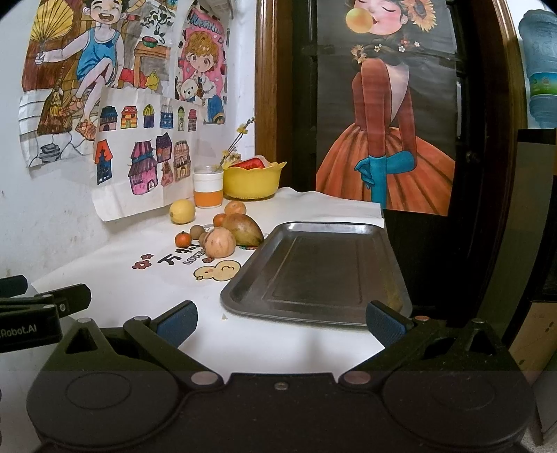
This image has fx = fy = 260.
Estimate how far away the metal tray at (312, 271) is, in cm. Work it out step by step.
Actual size ≈ 20.9 cm
Edges: (242, 267), (402, 277)
Size in the image = √((402 − 242)² + (277 − 267)²) = 160 px
Depth = focal length × actual size / size in the image = 260 × 20.9 / 160 = 34.0 cm
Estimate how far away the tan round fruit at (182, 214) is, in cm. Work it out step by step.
Actual size ≈ 5.4 cm
Edges: (182, 199), (182, 224)
Size in the image = 224 − 199 = 25 px
Depth = focal length × actual size / size in the image = 260 × 5.4 / 25 = 56.2 cm
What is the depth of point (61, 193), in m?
0.312
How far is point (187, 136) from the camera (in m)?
0.611
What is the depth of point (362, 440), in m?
0.036
